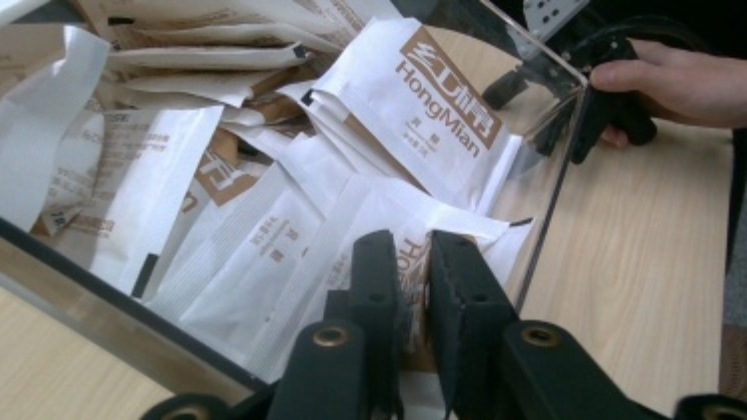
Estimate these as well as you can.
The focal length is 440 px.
Could you tell me how long the white sachet @ (x=396, y=85) is in the real world, in centimetres? Tell me briefly. 6.9 centimetres, roughly.
